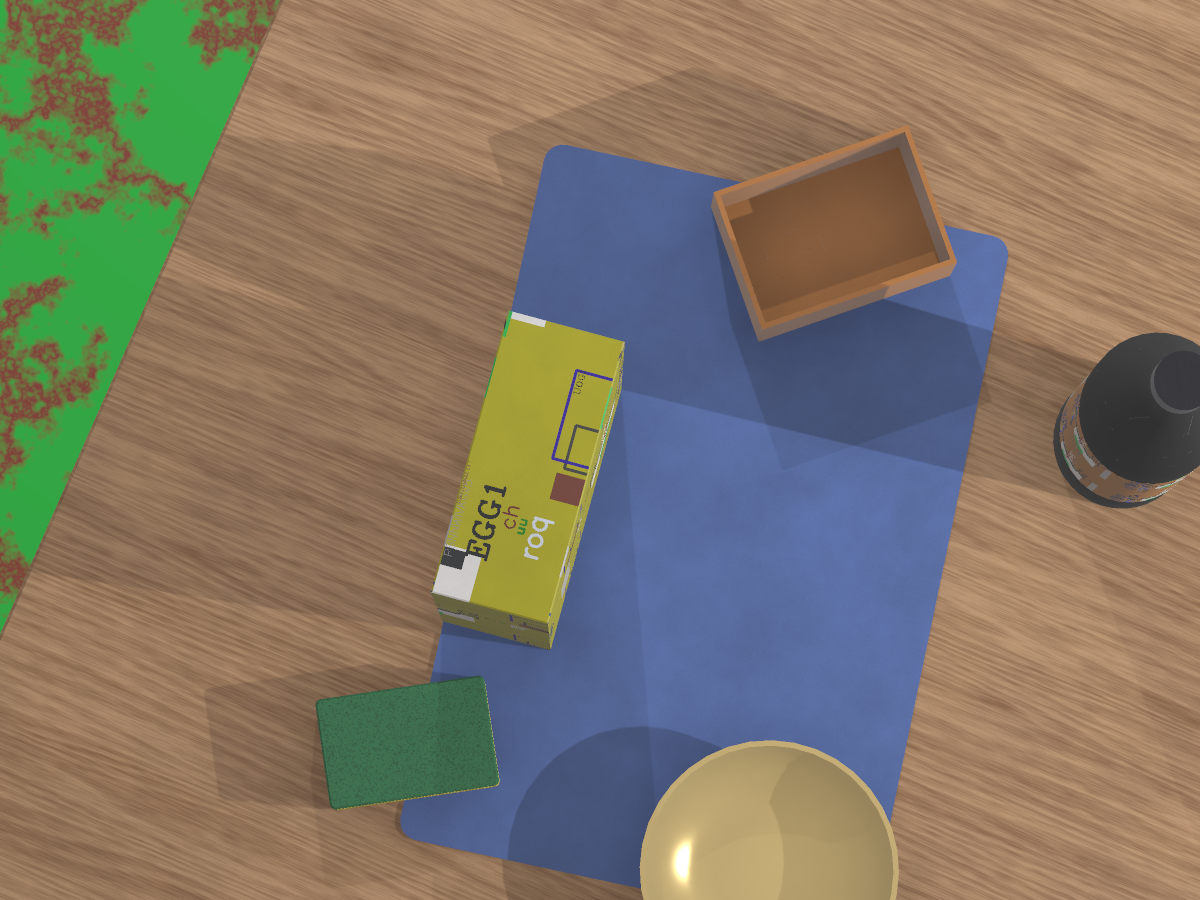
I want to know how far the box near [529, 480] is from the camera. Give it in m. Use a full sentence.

The estimated depth of the box near [529, 480] from the camera is 2.66 m.

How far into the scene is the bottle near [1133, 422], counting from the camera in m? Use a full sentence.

The estimated depth of the bottle near [1133, 422] from the camera is 2.67 m.

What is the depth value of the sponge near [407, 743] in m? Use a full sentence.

Judging by eye, the sponge near [407, 743] is 2.85 m from the camera.

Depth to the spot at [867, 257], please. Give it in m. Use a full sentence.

In this image, the depth of the spot at [867, 257] is roughly 2.90 m.

